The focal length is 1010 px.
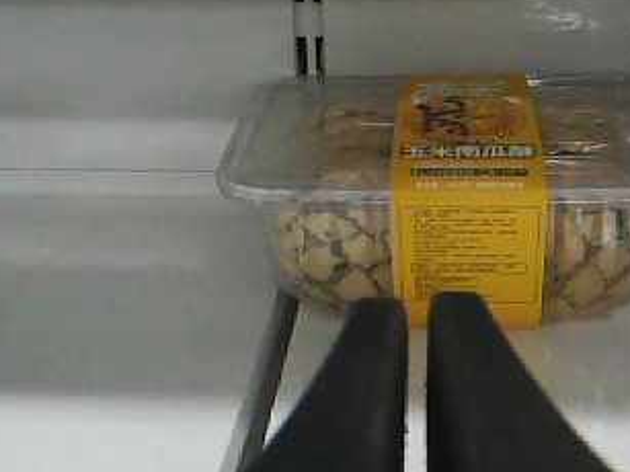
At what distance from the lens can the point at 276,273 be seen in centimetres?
53.8

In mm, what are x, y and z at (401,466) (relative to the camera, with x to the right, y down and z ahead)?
(8, 20, 92)

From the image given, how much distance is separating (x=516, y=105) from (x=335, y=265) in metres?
0.128

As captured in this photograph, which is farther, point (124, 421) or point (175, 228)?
point (175, 228)

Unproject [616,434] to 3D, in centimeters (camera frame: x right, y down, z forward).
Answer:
(13.0, 8.5, 44.0)

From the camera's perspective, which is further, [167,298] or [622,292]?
[167,298]

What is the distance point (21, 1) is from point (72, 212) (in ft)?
0.448

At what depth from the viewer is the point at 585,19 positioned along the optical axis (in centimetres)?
57.1

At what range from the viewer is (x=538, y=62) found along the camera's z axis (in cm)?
58.9

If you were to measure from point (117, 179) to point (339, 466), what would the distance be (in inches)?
24.03

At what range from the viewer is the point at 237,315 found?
1.819 ft

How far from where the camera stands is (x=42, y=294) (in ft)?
1.916

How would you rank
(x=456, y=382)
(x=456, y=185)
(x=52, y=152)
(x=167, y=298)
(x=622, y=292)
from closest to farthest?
(x=456, y=382) < (x=456, y=185) < (x=622, y=292) < (x=167, y=298) < (x=52, y=152)

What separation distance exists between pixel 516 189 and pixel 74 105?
0.321 meters

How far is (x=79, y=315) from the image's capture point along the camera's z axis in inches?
22.24

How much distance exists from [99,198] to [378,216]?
0.260 m

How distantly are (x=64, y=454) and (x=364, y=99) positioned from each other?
237mm

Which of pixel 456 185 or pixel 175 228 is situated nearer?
pixel 456 185

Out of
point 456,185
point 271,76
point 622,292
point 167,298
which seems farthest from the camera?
point 271,76

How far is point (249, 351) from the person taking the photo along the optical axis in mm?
524

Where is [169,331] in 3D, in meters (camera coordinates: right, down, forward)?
(-0.074, 0.049, 0.544)

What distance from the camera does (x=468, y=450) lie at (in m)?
0.085

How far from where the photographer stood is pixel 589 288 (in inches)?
19.62
